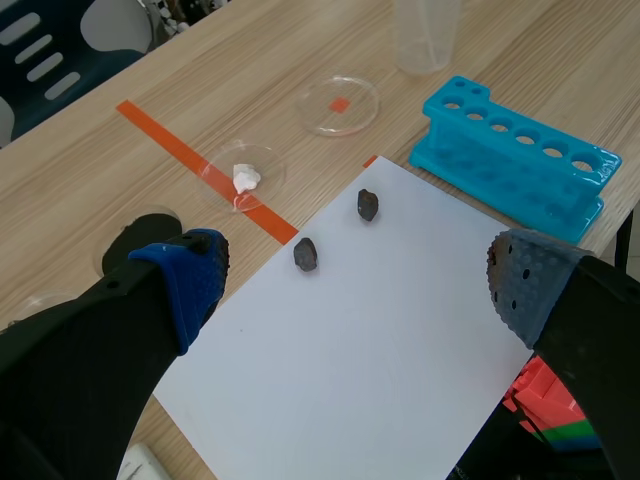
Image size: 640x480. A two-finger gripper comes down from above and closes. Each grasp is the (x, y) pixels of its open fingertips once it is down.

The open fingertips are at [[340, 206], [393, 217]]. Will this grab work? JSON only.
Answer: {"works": true}

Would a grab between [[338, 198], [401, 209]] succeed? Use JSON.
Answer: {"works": true}

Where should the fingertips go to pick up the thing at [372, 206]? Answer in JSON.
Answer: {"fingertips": [[346, 206], [389, 214]]}

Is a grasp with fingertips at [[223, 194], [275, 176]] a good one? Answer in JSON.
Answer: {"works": true}

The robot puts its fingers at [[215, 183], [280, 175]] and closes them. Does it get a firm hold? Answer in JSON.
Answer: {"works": true}

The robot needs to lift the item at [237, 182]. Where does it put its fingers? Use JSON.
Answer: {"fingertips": [[226, 184], [270, 175]]}

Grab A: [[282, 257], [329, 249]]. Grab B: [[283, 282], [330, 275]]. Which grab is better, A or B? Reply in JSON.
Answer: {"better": "A", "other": "slips"}

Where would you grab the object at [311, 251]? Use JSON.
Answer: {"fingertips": [[283, 260], [329, 255]]}

